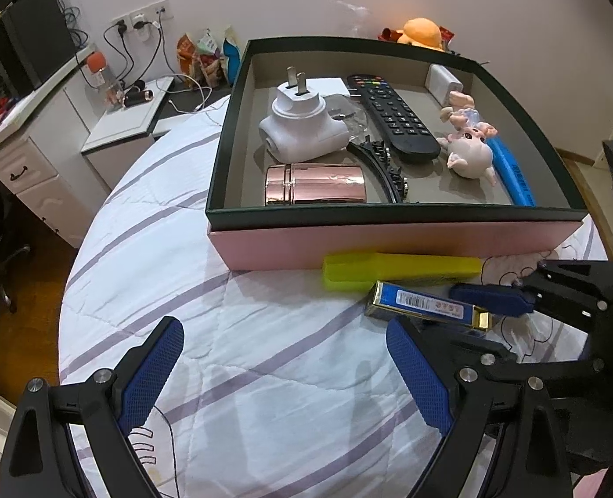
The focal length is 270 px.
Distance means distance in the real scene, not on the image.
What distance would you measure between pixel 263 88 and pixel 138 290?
238 mm

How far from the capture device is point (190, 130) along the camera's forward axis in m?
0.229

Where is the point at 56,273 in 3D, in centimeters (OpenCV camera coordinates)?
(-120.6, 13.1, 89.4)

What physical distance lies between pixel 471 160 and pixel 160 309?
243 mm

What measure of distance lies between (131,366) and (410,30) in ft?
3.573

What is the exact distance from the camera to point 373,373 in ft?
0.442

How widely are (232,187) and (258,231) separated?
51 mm

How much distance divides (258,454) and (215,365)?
56 mm

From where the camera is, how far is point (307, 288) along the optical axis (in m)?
0.158

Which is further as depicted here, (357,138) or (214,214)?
(357,138)

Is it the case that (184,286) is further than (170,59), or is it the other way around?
(170,59)

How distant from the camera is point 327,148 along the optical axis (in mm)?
189

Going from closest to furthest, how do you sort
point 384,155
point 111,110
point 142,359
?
point 142,359 < point 384,155 < point 111,110

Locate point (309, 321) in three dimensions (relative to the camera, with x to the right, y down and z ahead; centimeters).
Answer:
(0.2, 4.1, 14.9)

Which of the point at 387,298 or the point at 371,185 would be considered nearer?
the point at 387,298

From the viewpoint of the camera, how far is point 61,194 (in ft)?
2.053

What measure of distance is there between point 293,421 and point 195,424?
5.4cm

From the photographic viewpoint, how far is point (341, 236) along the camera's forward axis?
0.134 metres

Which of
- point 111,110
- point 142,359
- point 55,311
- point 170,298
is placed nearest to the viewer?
point 142,359

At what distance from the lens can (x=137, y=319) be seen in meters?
0.143

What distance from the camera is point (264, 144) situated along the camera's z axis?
0.684 feet

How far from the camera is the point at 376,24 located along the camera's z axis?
0.731 metres

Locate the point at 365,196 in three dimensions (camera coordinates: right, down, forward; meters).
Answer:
(0.030, -0.026, 0.134)
